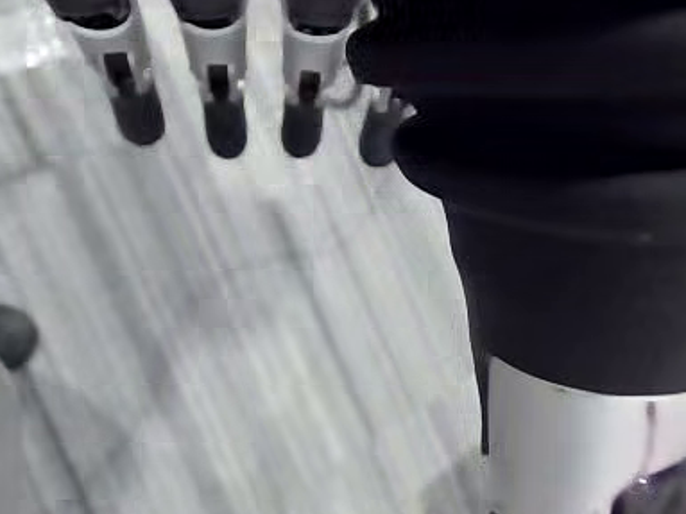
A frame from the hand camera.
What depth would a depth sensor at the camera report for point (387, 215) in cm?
70.9 centimetres
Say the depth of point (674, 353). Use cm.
7.2 centimetres
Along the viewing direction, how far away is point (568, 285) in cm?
7.0 centimetres
